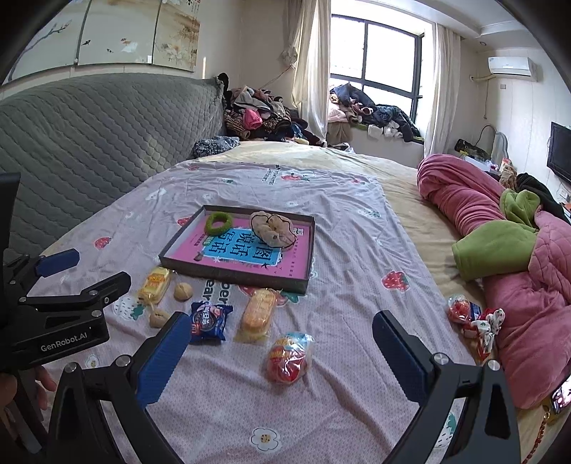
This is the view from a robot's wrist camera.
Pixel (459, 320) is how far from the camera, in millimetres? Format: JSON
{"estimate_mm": 294}

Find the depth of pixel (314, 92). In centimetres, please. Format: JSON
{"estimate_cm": 205.7}

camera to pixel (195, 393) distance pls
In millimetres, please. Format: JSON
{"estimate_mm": 213}

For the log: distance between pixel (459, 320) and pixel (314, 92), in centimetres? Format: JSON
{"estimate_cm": 264.0}

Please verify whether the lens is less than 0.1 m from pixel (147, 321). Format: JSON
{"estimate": false}

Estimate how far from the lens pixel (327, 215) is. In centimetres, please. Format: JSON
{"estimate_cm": 60.8}

